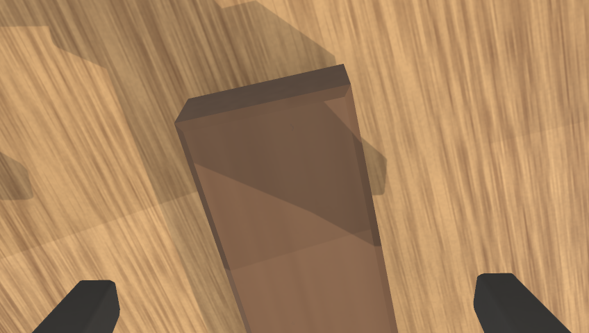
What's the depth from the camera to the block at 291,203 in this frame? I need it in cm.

9.5 centimetres

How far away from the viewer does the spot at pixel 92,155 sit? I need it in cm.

10.8 centimetres

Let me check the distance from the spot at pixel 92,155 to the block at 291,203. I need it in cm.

4.4 centimetres

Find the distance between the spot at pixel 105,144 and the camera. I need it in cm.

10.7 centimetres

